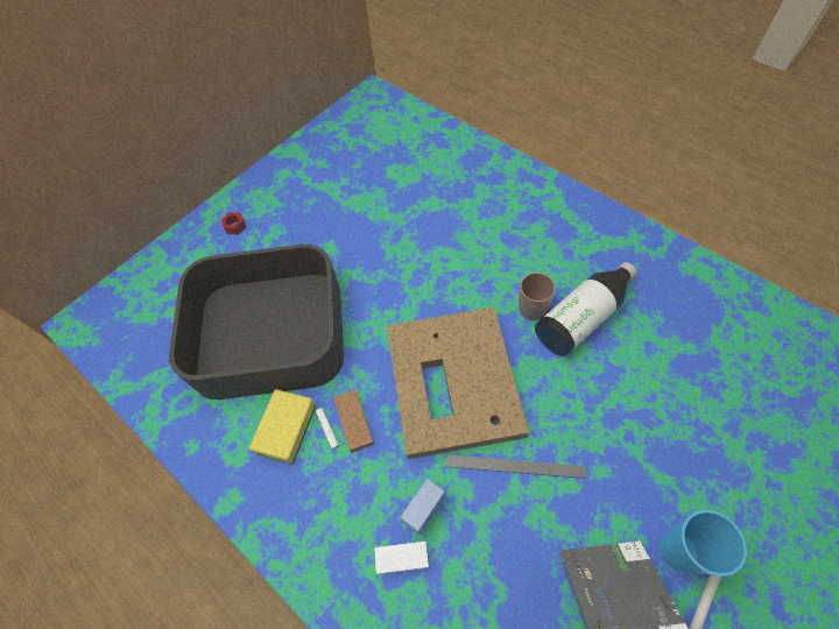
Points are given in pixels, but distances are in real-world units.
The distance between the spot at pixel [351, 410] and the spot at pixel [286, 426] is 9.9 cm.
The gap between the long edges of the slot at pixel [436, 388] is 3.5 cm.
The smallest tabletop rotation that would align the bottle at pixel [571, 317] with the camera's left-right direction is 41 deg.
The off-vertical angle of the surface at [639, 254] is 90 deg.
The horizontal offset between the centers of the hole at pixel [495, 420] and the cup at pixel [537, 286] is 21.5 cm.
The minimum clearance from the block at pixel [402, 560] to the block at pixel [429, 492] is 1.0 cm.
